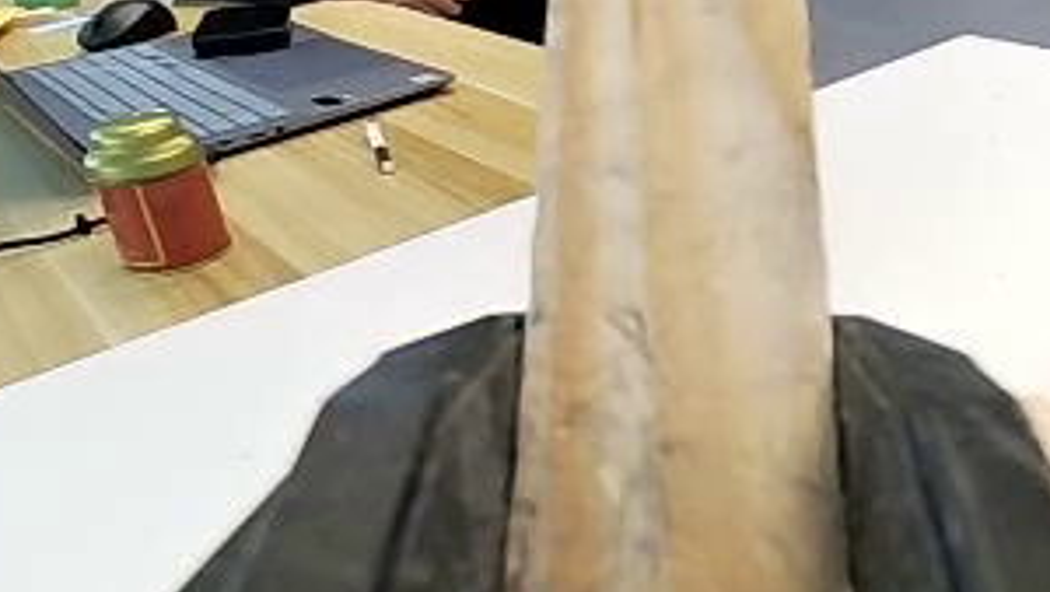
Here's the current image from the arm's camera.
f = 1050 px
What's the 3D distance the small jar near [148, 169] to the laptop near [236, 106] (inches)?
8.4 in.
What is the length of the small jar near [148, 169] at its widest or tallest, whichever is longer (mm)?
76 mm.
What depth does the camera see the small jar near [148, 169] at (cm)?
51.0 cm.
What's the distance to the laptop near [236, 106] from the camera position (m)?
0.713 m.
